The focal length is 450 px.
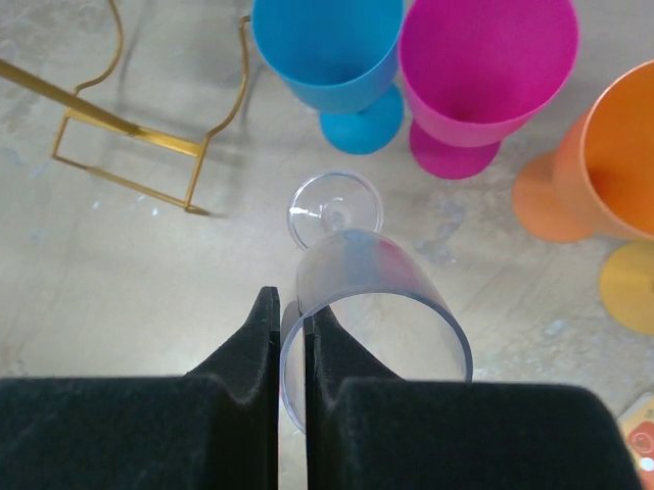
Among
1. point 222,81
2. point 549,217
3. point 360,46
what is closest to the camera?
point 360,46

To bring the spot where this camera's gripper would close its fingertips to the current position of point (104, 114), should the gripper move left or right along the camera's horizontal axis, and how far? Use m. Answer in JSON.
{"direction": "left", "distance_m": 0.166}

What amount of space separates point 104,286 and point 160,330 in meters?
0.08

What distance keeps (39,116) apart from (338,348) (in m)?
0.52

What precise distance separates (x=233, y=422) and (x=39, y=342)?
1.715 feet

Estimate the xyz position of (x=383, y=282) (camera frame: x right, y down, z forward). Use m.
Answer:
(0.015, 0.010, 0.122)

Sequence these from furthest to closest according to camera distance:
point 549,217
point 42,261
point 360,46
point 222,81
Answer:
point 42,261 > point 222,81 > point 549,217 > point 360,46

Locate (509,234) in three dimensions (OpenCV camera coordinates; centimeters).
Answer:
(14.9, -0.9, 37.3)

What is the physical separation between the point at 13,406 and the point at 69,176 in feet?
1.65

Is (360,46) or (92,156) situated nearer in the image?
(360,46)

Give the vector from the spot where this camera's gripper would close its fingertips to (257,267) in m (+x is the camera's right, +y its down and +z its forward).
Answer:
(-0.055, 0.004, 0.265)

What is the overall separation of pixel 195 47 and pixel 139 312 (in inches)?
10.68

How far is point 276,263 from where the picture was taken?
410mm

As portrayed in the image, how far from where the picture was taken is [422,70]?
0.27m

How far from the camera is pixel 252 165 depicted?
0.42 meters

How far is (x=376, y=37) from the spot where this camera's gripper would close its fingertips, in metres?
0.20

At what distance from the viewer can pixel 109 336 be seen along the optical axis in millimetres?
442

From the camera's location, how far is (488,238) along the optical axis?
1.234 ft

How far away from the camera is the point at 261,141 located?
416 mm

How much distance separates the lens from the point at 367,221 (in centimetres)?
31.7

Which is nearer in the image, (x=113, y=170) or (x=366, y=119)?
(x=366, y=119)

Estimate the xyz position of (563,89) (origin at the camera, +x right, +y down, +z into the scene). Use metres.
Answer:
(0.190, -0.125, 0.369)

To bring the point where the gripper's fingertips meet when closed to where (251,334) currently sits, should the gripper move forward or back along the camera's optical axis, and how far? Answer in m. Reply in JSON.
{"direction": "back", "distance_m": 0.050}

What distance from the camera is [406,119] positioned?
393 millimetres

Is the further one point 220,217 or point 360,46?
point 220,217

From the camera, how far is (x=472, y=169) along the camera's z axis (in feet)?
1.24
